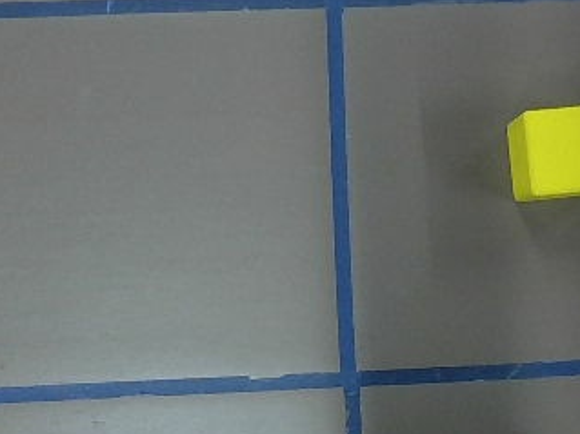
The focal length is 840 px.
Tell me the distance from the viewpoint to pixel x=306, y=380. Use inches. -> Close to 20.6 inches.
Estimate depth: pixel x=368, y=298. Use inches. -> I'd say 20.7 inches.
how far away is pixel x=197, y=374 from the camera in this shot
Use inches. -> Depth: 20.7 inches.
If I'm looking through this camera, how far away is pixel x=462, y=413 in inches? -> I'd estimate 20.5 inches.
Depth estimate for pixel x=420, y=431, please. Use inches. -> 20.5 inches from the camera.
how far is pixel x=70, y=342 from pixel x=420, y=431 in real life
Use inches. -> roughly 8.9 inches
